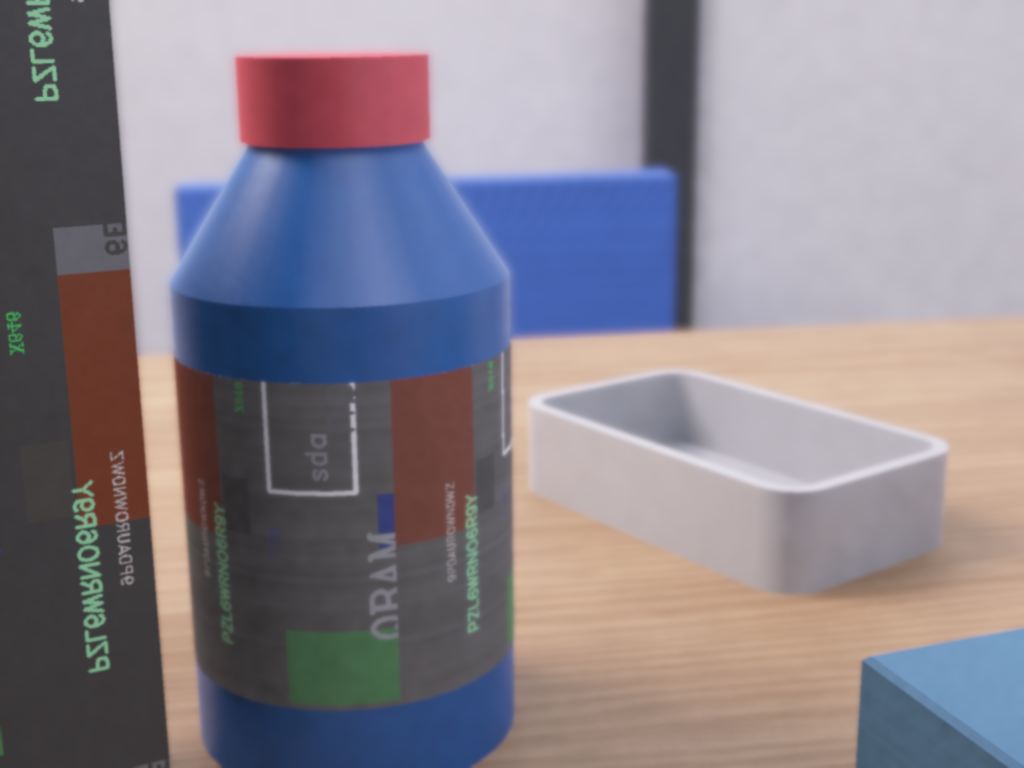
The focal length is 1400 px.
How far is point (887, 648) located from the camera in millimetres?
269

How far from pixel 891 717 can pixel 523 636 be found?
11.1 centimetres

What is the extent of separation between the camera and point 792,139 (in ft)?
8.68

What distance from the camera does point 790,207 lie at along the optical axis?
267.9cm

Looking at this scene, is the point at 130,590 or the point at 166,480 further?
the point at 166,480

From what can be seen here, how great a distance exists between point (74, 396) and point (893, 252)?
2659mm

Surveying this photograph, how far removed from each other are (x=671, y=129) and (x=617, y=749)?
240.7 centimetres

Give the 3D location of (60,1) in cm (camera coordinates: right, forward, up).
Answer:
(-4.9, 15.1, 4.1)

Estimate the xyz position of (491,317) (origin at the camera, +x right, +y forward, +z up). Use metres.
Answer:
(-0.003, 0.215, 0.010)

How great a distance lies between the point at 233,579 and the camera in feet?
0.71

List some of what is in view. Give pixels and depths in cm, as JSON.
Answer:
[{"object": "bottle", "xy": [345, 433], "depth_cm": 20.4}]

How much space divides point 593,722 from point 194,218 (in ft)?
5.61

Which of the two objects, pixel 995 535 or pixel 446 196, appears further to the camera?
pixel 995 535

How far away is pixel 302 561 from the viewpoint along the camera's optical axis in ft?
0.69

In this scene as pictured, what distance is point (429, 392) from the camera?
8.16 inches

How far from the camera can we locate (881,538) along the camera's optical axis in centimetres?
30.5

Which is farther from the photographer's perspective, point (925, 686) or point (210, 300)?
point (210, 300)

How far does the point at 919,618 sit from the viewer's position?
0.925 ft
